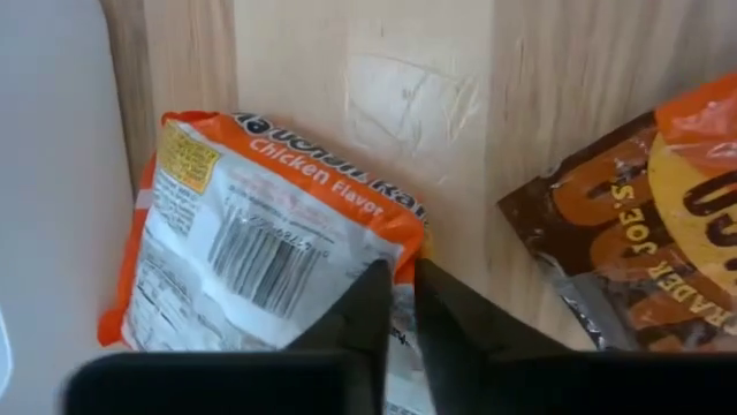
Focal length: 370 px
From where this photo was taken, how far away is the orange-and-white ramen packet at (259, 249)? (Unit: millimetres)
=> 106 mm
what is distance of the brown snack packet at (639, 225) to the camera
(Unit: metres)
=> 0.097 m
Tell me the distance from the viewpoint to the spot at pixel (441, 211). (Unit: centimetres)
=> 12.0 cm
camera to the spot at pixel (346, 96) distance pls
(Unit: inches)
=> 4.8 in
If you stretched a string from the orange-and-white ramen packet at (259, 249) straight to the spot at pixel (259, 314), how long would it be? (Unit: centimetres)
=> 1.9 cm
